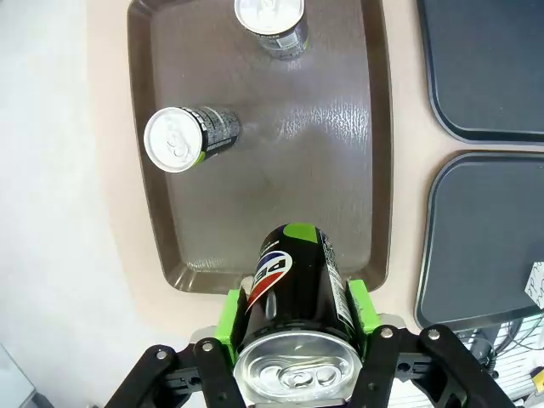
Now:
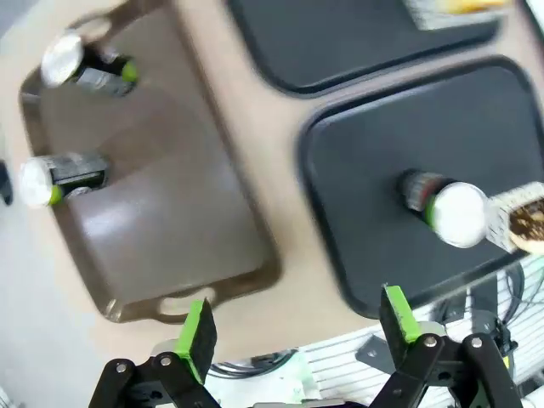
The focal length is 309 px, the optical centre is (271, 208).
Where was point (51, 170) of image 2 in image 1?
[203, 132]
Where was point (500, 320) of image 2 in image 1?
[493, 350]
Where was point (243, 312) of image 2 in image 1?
hidden
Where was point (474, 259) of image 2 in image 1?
[511, 305]
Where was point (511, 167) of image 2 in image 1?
out of view
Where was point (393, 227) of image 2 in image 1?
[473, 266]
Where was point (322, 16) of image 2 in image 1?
[491, 70]
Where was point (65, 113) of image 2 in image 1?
[187, 48]
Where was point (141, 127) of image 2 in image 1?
[289, 101]
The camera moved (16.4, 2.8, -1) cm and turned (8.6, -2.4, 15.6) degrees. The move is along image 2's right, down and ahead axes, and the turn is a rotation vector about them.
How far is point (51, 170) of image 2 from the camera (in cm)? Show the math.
Same point in image 1: (203, 132)
Lens distortion: too large to triangulate
Estimated depth ≈ 24.7 cm
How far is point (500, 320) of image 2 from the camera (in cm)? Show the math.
Same point in image 1: (493, 350)
Lens distortion: too large to triangulate
Estimated depth ≈ 49.3 cm
